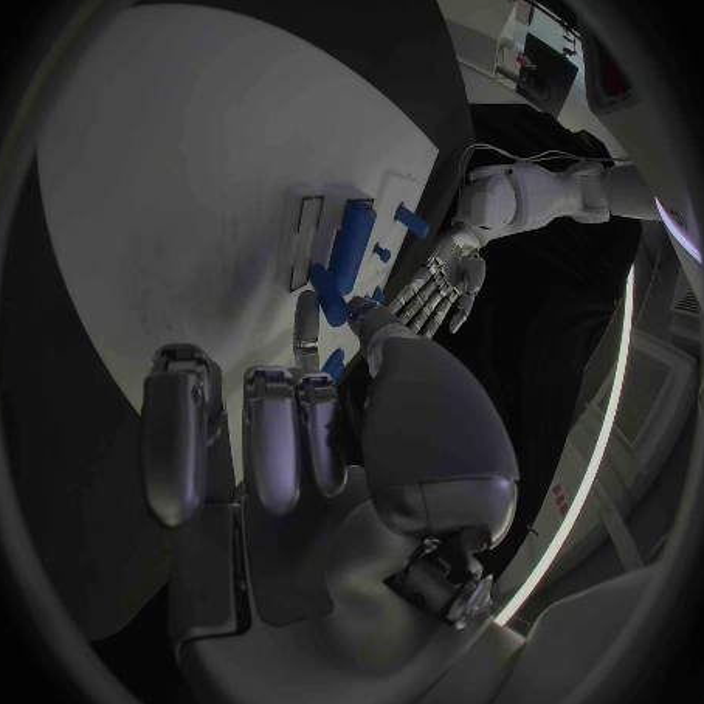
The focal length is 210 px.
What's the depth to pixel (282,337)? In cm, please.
18.5 cm
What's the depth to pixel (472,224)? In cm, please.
32.2 cm
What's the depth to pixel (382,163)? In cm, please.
16.1 cm
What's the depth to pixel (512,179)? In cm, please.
27.7 cm
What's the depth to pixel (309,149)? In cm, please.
9.7 cm
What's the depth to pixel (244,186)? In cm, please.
8.0 cm
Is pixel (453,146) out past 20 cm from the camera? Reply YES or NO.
YES
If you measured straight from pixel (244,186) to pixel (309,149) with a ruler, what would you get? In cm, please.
4.4 cm
